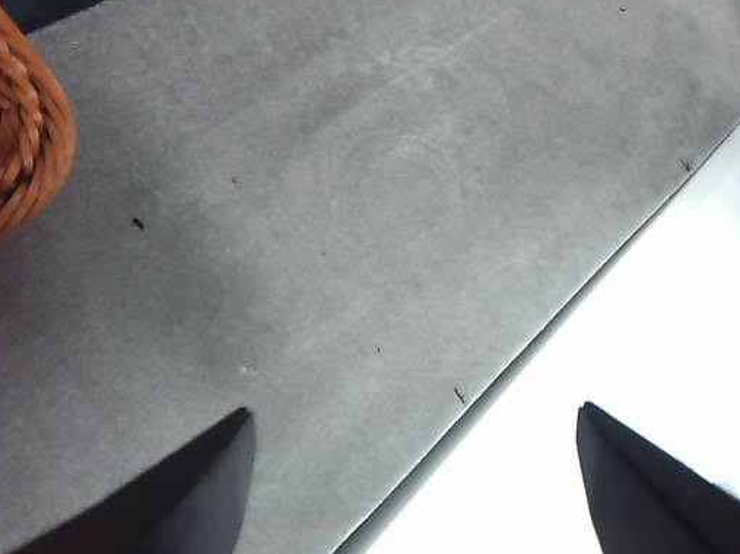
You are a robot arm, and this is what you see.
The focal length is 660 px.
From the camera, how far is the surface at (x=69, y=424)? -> Approximately 24.9 centimetres.
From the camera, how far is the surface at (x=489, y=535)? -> Approximately 29.7 centimetres.
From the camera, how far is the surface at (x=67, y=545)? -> Approximately 8.1 centimetres.
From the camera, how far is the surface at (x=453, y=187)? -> Approximately 33.2 centimetres.
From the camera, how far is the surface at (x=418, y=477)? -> Approximately 29.2 centimetres.
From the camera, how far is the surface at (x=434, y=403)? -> Approximately 30.3 centimetres.
